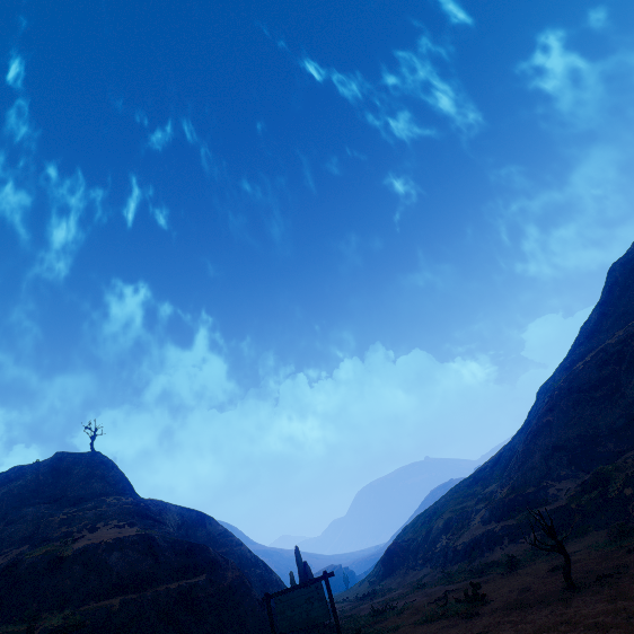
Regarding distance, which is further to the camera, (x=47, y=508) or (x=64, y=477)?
(x=64, y=477)

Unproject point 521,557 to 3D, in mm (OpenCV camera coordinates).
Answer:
(10700, 12647, 19156)

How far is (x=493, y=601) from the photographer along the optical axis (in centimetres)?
1151

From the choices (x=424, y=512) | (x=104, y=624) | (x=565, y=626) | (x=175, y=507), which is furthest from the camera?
(x=424, y=512)

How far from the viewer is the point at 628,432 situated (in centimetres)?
2367

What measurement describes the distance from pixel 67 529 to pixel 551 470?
33.6 meters

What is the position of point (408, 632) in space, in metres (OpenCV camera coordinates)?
(2.89, 10.02, 11.52)

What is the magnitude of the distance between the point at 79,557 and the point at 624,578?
71.0ft

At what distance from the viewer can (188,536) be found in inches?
1344

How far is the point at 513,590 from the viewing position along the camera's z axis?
1210 centimetres

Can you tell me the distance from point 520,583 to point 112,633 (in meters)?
14.8

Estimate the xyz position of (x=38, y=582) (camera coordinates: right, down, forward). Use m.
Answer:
(-12.63, 12.05, 16.09)

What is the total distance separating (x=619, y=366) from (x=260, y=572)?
35073 mm

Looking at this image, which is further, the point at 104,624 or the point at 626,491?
the point at 626,491

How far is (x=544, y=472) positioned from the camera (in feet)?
87.4

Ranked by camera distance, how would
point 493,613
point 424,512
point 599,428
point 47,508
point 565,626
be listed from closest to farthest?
point 565,626
point 493,613
point 599,428
point 47,508
point 424,512

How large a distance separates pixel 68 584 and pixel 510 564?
20392 mm

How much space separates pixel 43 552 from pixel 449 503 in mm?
42150

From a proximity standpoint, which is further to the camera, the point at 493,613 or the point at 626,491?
the point at 626,491

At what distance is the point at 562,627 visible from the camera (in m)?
7.03

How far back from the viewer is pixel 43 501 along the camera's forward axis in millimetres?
32074

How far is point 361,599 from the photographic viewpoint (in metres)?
30.5

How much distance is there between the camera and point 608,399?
84.5 ft
